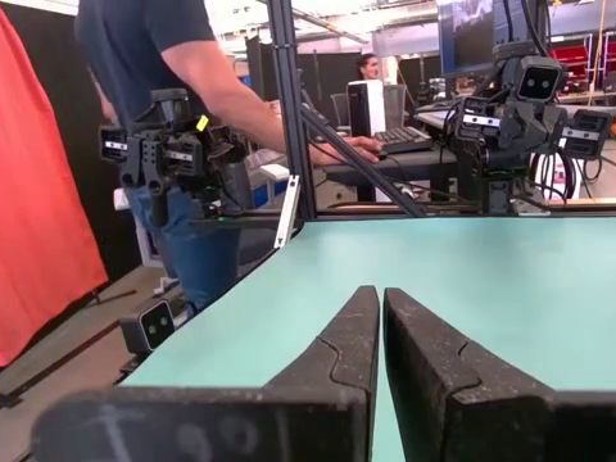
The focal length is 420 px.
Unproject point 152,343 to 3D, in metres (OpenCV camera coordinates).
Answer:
(-0.171, 0.124, 0.471)

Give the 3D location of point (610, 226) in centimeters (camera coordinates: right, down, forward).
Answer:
(49.6, -0.7, 63.7)

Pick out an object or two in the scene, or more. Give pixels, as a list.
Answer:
- person (171, 77)

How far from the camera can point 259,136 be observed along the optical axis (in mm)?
848

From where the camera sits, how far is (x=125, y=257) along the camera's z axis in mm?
2963

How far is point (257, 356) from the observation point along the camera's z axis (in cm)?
43.4

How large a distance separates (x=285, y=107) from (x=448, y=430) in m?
0.78

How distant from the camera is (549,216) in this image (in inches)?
28.34

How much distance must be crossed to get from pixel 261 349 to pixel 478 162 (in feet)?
1.65

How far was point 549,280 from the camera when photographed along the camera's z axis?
0.50 metres

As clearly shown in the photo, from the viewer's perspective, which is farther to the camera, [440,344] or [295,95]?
[295,95]

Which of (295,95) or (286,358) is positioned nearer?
(286,358)

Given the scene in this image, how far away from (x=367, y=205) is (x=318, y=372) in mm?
859

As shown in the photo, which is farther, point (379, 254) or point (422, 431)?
point (379, 254)

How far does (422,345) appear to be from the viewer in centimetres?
6.9

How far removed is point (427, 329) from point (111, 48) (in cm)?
95.8

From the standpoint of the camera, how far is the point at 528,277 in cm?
51.5

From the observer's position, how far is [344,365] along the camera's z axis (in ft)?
0.21
